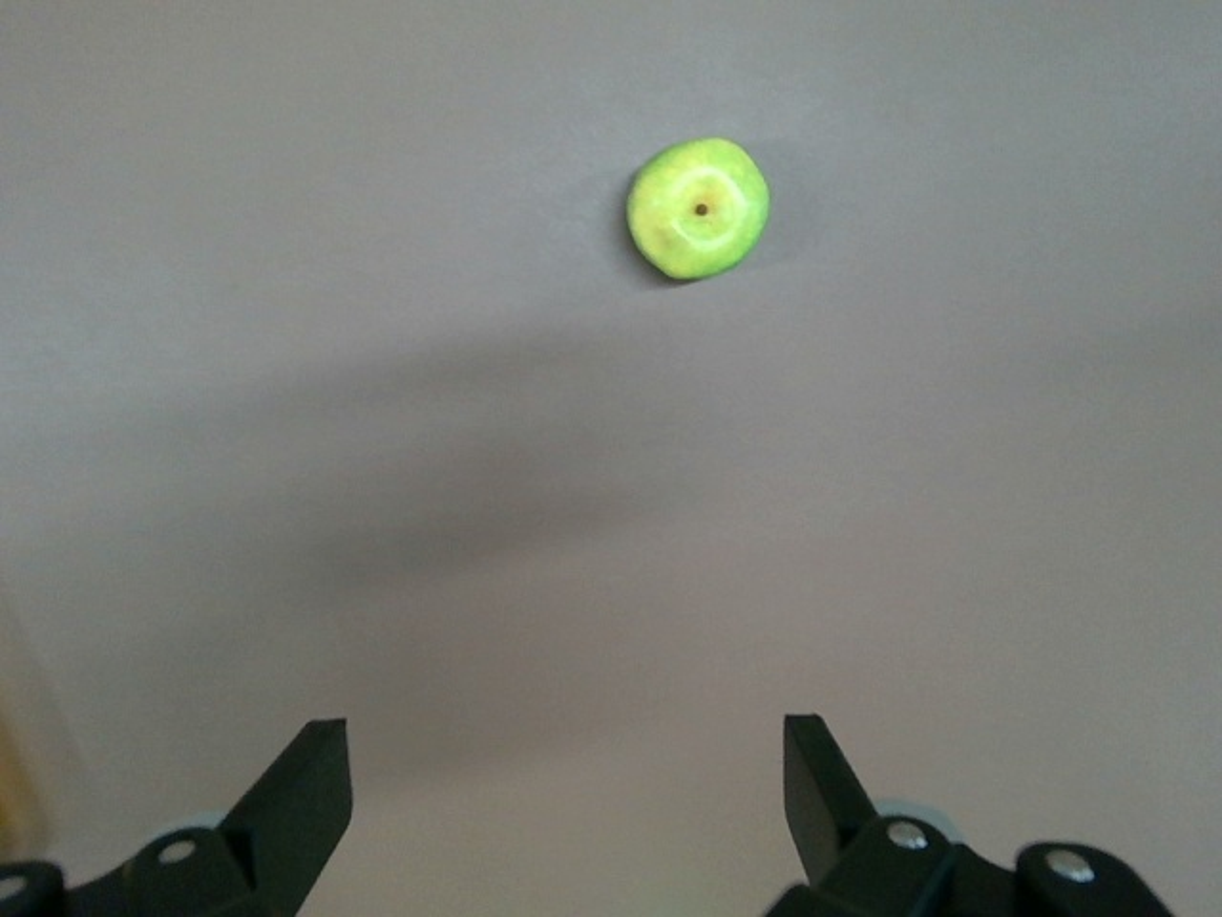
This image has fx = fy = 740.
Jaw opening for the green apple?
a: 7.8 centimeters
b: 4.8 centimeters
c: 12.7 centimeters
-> a
